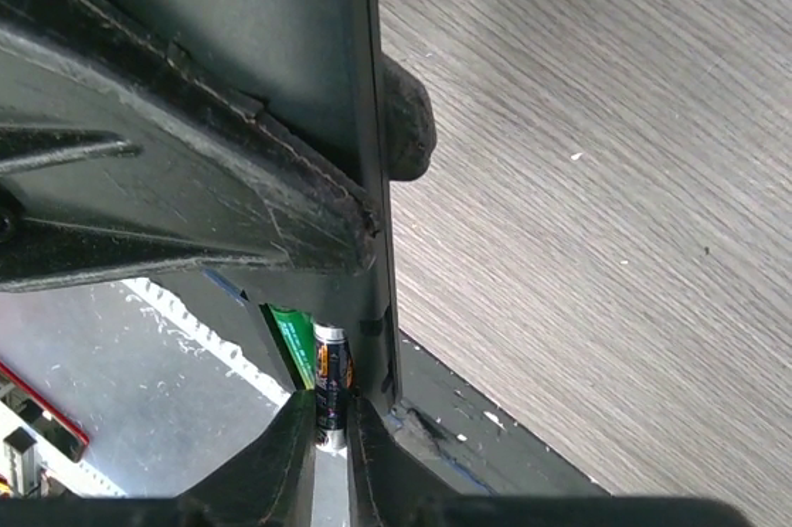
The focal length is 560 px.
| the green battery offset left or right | left by 0.3in |
